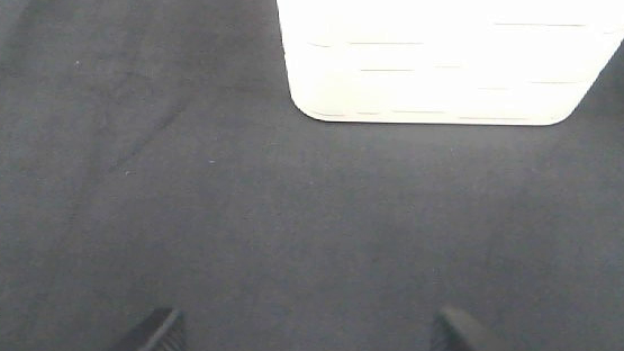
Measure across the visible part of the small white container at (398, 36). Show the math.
True size ≈ 20.6 cm
Opposite edges: (282, 38), (623, 38)
Size in pixels = 623 − 282 = 341 px
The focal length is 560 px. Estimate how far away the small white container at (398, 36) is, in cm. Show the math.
Depth = focal length × true size / size in pixels = 560 × 20.6 / 341 = 33.8 cm
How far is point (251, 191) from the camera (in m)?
0.39
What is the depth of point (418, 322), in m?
0.34
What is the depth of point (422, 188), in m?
0.39
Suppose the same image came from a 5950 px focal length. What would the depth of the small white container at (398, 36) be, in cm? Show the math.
Depth = focal length × true size / size in pixels = 5950 × 20.6 / 341 = 359.4 cm
